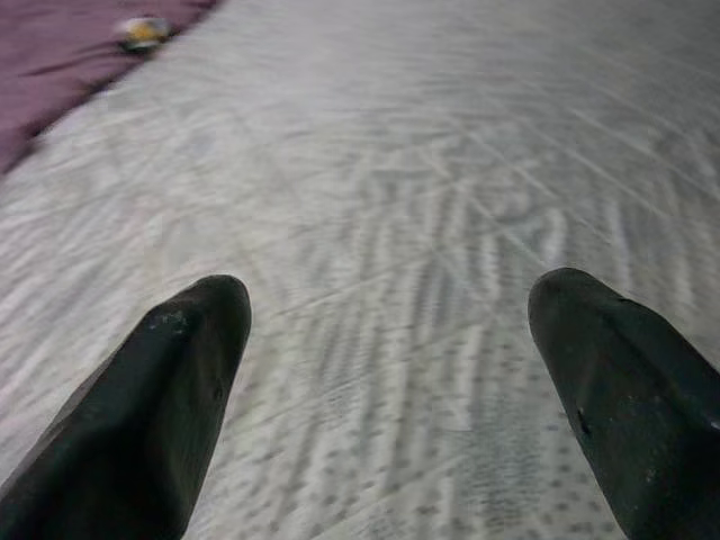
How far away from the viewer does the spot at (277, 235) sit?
The spot at (277, 235) sits about 53.8 cm away.
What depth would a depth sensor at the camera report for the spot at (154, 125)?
It's about 70.1 cm away.
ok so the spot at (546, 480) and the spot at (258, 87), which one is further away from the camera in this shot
It's the spot at (258, 87).
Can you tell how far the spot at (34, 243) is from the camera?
Approximately 54.5 cm.
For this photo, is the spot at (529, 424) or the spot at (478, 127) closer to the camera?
Pretty sure it's the spot at (529, 424).
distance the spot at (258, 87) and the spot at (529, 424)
Around 65.7 cm, point to point.
